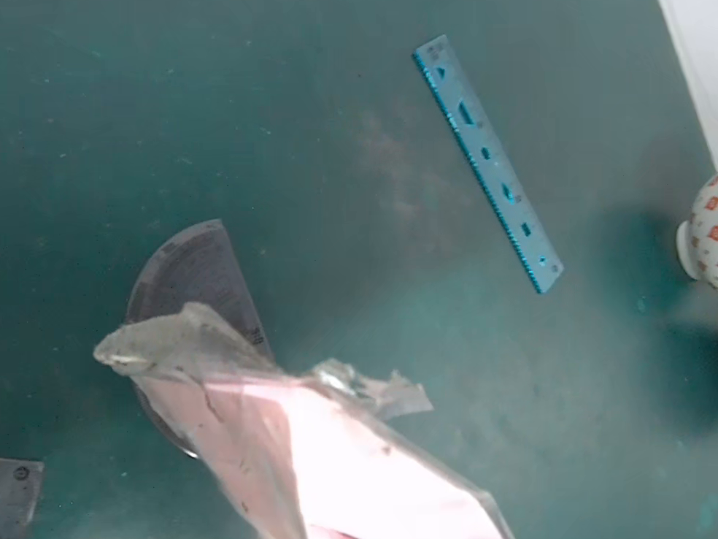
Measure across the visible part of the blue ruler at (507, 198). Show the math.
True size ≈ 15.7 cm
Opposite edges: (428, 42), (551, 285)
Apparent size = √((551 - 428)² + (285 - 42)²) = 272 px
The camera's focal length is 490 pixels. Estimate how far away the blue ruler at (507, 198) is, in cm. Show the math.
Distance from the camera = focal length · true size / apparent size = 490 · 15.7 / 272 = 28.3 cm
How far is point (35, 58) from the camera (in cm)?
18.0
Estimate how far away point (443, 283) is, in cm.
26.6
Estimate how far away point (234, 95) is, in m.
0.22
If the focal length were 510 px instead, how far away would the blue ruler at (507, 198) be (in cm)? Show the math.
Distance from the camera = focal length · true size / apparent size = 510 · 15.7 / 272 = 29.4 cm
